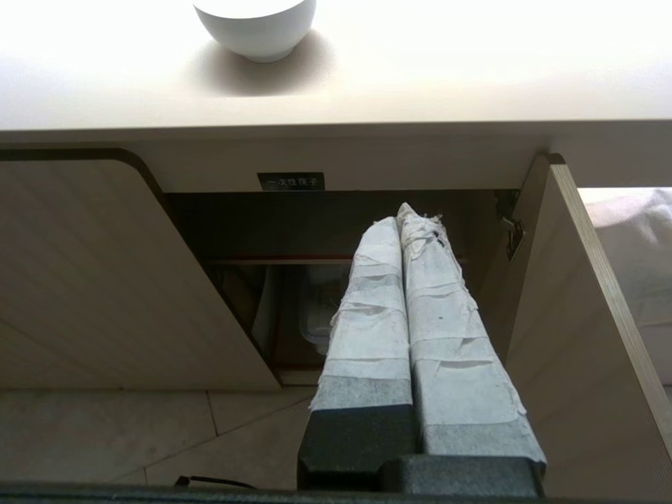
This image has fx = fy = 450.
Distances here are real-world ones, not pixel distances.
The distance from pixel (361,68) to pixel (593,115) is 212 mm.
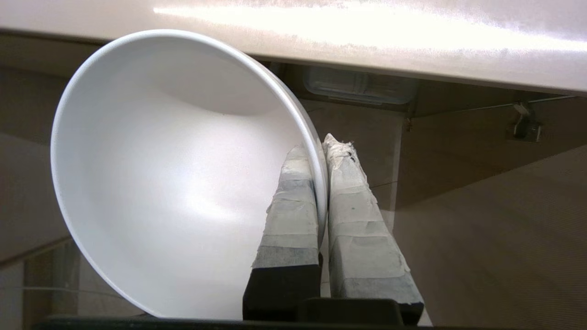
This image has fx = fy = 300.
The distance from pixel (443,133) to pixel (16,308) is 1523 mm.
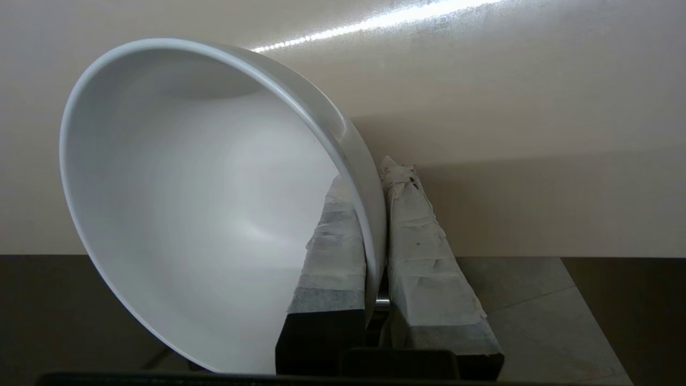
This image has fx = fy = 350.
The distance from pixel (615,221) to pixel (558,124) is 62 mm.
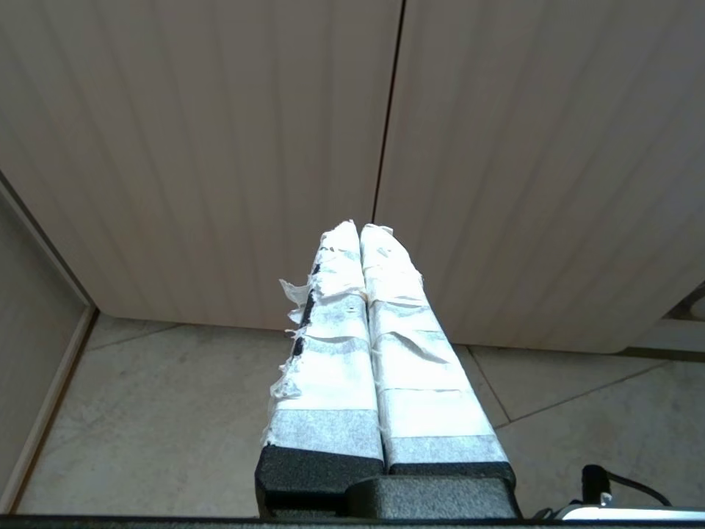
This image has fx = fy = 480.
The distance from pixel (148,164) to pixel (496,369) is 626 mm.
